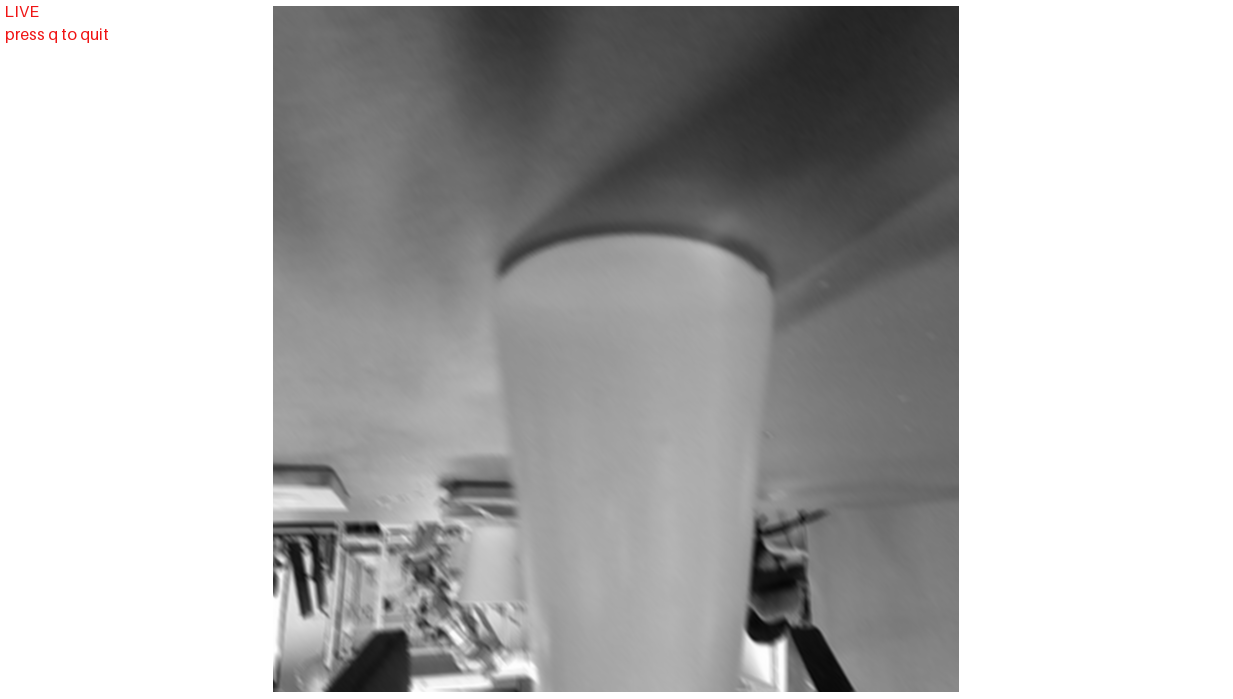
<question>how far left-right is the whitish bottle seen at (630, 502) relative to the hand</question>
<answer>right by 0.8 cm</answer>
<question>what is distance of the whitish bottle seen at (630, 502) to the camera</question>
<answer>roughly 14.0 cm</answer>
